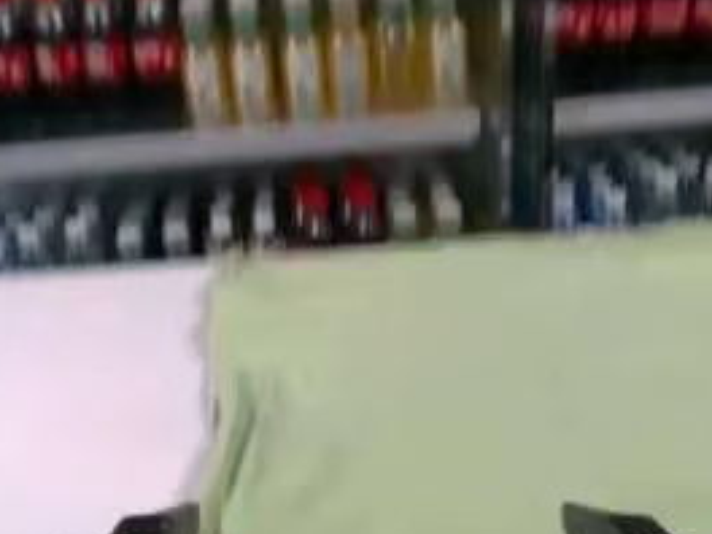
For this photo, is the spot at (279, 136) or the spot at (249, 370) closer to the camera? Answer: The closer one is the spot at (249, 370).
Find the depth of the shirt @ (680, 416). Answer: About 445 mm from the camera.
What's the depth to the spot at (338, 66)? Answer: About 1360 mm from the camera.
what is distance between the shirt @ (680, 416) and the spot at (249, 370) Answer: Estimated: 229 mm.
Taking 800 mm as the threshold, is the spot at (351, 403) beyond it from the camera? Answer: no
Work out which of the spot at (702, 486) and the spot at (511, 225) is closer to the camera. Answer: Should be the spot at (702, 486).
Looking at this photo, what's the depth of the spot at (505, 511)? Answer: 390 mm or so.
